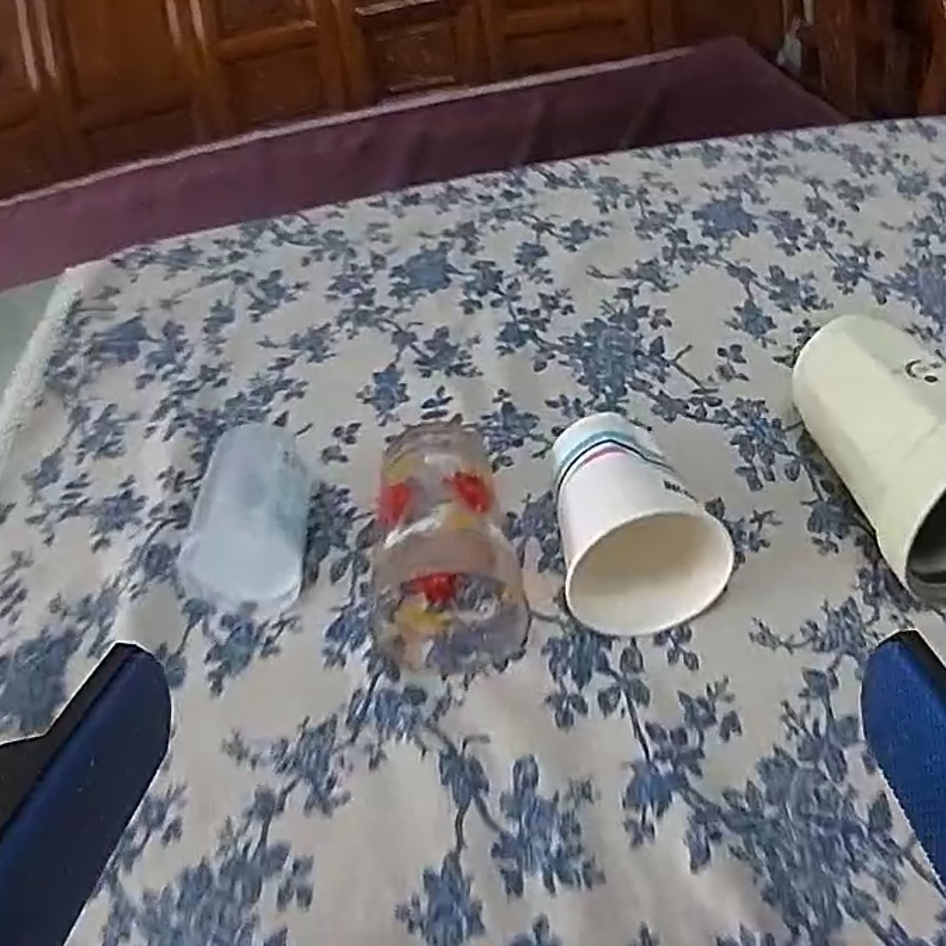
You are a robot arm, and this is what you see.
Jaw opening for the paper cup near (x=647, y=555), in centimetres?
6.1 cm
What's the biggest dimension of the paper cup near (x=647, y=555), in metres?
0.091 m
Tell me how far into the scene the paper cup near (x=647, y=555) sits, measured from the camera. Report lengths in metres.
0.347 m
